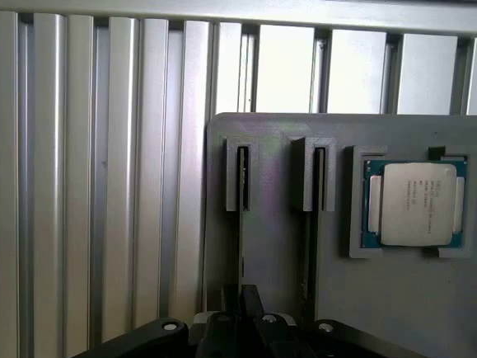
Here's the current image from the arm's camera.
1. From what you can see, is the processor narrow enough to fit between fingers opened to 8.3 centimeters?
Yes
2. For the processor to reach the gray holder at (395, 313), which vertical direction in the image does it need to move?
Down
